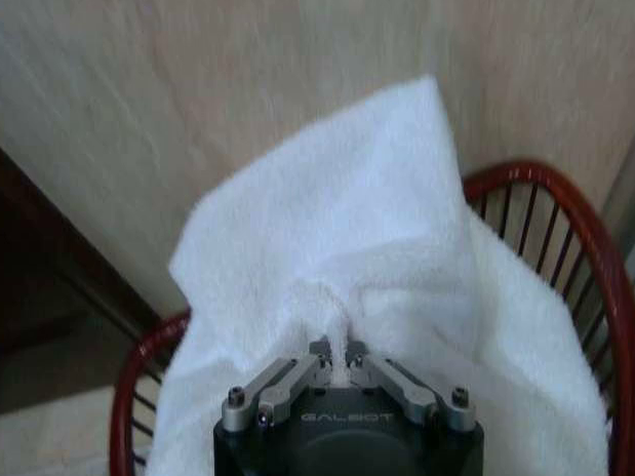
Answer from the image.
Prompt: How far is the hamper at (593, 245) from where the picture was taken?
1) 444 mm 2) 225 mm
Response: 2

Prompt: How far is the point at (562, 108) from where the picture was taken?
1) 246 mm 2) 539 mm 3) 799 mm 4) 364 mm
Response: 1

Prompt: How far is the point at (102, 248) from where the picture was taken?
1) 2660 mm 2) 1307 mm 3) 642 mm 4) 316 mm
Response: 4

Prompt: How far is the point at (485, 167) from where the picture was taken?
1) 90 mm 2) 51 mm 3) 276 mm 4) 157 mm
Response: 3

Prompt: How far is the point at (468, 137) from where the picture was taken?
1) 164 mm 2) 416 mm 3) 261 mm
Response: 3

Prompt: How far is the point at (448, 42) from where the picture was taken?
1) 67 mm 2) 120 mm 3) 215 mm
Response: 3

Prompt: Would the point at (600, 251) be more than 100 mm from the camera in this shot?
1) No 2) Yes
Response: 2

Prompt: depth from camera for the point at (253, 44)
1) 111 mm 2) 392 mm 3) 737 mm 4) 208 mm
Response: 4

